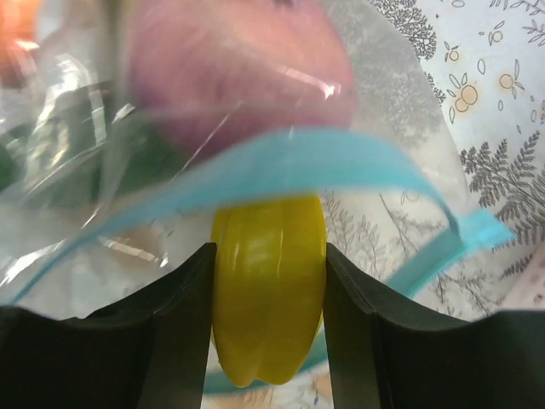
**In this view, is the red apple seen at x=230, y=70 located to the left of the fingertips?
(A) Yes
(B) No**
(A) Yes

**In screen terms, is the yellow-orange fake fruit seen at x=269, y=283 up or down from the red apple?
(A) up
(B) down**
(B) down

